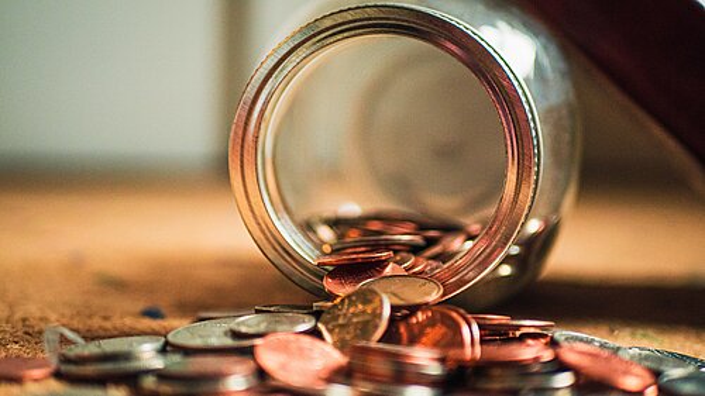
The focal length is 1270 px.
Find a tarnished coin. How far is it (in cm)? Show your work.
Position in the image: (112, 368)
Edges: (59, 371), (164, 364)
Size in pixels = sqrt((164 - 59)**2 + (371 - 364)**2) = 105 px
Real size ~ 2.1 cm
Distance = focal length * real size / size in pixels = 1270 * 2.1 / 105 = 25.4 cm
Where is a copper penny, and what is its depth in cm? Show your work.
Position in the image: (207, 367)
Edges: (157, 372), (255, 365)
Size in pixels = sqrt((255 - 157)**2 + (372 - 365)**2) = 98 px
Real size ~ 2.0 cm
Distance = focal length * real size / size in pixels = 1270 * 2.0 / 98 = 25.9 cm
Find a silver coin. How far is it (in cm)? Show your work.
Position in the image: (196, 385)
Edges: (138, 386), (258, 382)
Size in pixels = sqrt((258 - 138)**2 + (386 - 382)**2) = 120 px
Real size ~ 2.3 cm
Distance = focal length * real size / size in pixels = 1270 * 2.3 / 120 = 24.3 cm
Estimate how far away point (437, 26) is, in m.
0.291
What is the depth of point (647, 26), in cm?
33.5
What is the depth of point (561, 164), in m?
0.344
